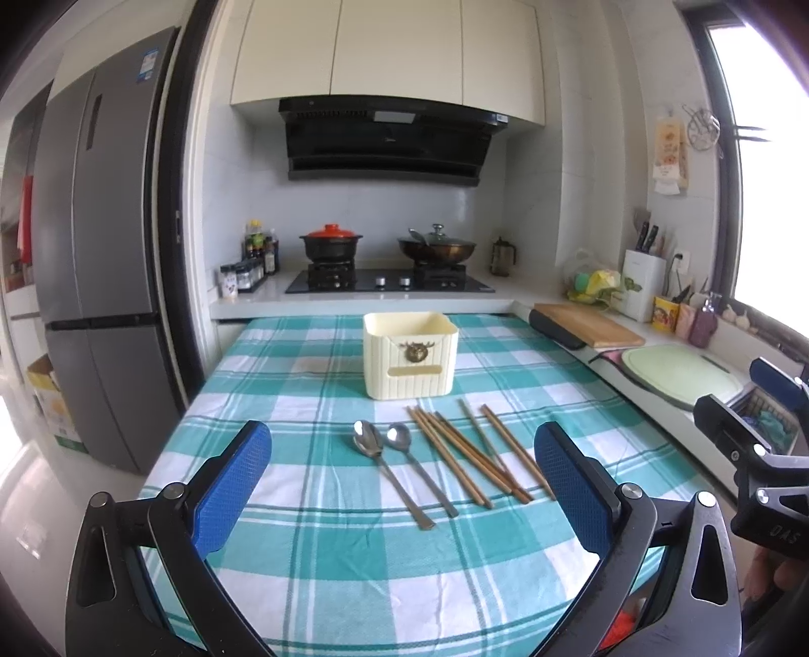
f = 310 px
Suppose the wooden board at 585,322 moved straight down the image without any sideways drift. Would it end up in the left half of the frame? no
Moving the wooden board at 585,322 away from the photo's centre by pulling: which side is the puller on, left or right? right
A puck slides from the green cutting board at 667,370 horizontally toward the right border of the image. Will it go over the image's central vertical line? no
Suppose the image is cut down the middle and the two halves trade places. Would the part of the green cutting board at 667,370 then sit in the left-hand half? yes
